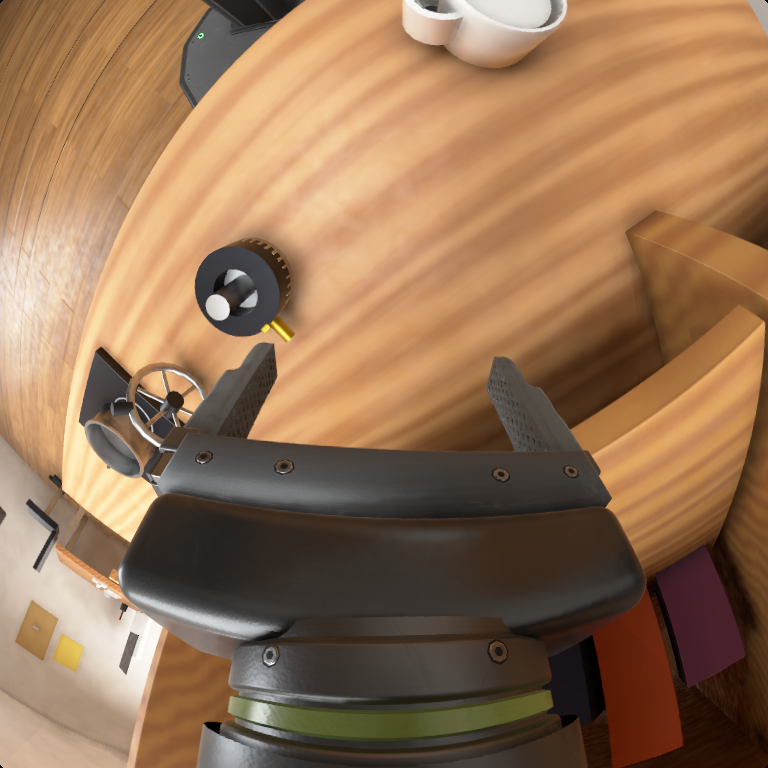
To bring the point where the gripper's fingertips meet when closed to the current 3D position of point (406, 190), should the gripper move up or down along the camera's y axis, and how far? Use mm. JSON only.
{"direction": "up", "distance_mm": 181}

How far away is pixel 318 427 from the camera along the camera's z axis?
1.517ft

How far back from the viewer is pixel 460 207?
288mm

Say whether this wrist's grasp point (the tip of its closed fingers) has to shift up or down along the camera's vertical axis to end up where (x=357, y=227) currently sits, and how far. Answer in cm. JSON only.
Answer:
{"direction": "up", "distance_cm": 15.0}

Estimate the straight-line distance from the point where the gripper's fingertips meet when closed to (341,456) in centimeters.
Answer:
9.3

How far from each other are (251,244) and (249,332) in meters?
0.09

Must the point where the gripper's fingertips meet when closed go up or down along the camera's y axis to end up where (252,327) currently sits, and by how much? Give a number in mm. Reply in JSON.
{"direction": "up", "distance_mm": 51}

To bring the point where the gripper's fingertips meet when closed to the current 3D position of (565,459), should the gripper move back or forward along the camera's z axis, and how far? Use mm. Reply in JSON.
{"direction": "back", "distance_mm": 87}

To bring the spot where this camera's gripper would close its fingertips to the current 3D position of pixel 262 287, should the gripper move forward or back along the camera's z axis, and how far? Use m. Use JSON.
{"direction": "forward", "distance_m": 0.133}

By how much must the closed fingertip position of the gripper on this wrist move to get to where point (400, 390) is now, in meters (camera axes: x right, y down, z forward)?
(0.021, 0.017, 0.255)

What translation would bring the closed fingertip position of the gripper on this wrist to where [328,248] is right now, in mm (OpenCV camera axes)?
(-58, -133, 156)

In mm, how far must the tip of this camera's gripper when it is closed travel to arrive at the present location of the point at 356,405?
278

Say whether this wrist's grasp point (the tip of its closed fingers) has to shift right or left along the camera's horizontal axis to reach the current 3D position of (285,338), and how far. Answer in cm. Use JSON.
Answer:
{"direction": "left", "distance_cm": 10.8}

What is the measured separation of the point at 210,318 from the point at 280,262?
0.324 ft

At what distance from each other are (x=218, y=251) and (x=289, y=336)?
12.0cm

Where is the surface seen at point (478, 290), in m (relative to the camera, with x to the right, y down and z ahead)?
(0.104, -0.103, 0.338)

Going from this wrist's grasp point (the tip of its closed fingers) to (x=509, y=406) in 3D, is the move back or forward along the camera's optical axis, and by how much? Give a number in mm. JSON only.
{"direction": "back", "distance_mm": 25}

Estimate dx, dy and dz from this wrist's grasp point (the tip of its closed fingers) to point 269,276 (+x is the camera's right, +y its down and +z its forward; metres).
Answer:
(-0.111, -0.095, 0.126)

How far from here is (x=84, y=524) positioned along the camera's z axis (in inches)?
102.68

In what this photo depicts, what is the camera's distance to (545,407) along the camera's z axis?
121mm
